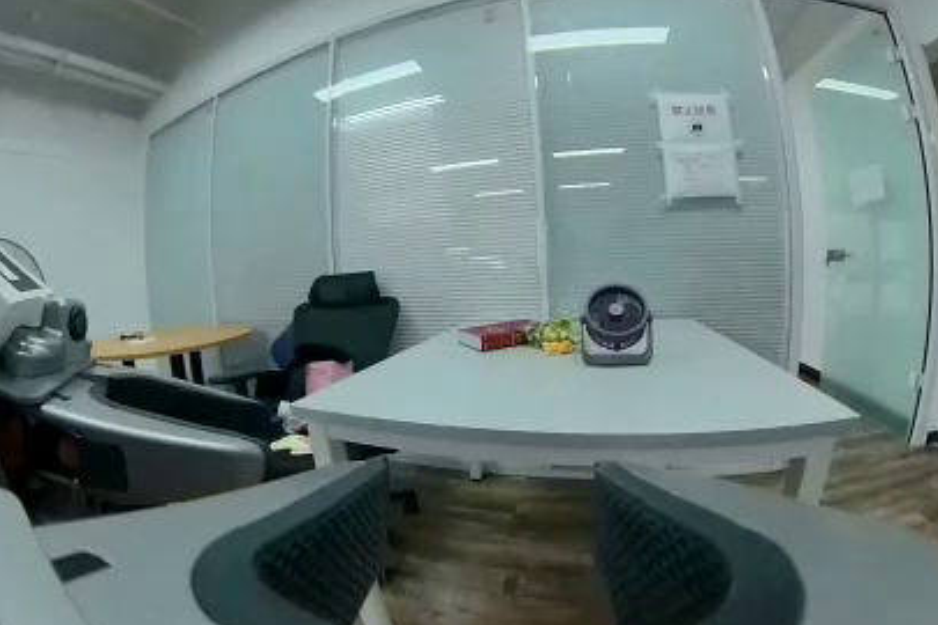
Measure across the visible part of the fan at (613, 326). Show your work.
Actual span ≈ 16.1 cm
Edge pixels: (582, 326), (651, 326)
Span in pixels = 651 - 582 = 69 px
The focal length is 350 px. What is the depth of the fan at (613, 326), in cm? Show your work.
Distance = focal length · actual span / span in pixels = 350 · 16.1 / 69 = 81.7 cm
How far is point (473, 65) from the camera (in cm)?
151.0
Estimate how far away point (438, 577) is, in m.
0.989
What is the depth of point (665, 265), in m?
1.377
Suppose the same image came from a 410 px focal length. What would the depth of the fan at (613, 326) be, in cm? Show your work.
Distance = focal length · actual span / span in pixels = 410 · 16.1 / 69 = 95.7 cm
